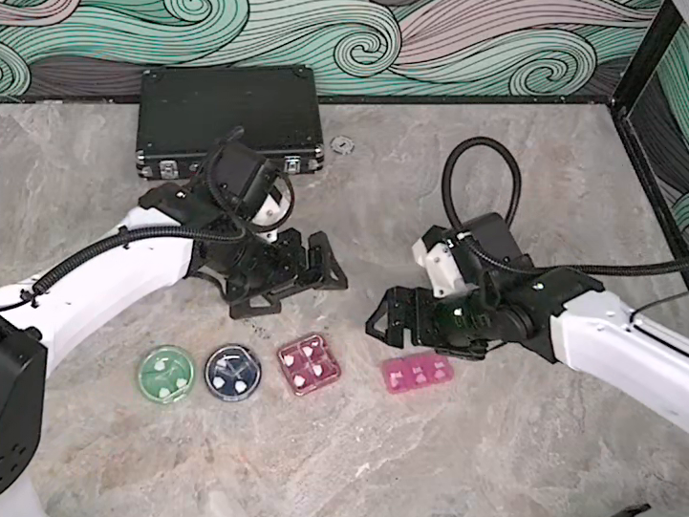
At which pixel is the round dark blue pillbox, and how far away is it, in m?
(230, 373), 0.904 m
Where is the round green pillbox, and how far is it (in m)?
(166, 373), 0.903 m
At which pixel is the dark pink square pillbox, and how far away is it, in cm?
(308, 363), 91.1 cm
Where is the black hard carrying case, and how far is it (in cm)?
(268, 115), 115.4 cm
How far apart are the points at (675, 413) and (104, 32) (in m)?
0.969
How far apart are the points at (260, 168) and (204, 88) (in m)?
0.511
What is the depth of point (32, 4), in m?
1.138
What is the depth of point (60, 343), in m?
0.499
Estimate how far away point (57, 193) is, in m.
1.117
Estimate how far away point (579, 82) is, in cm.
126.3
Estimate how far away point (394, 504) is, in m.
0.812
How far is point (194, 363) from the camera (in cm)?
91.3
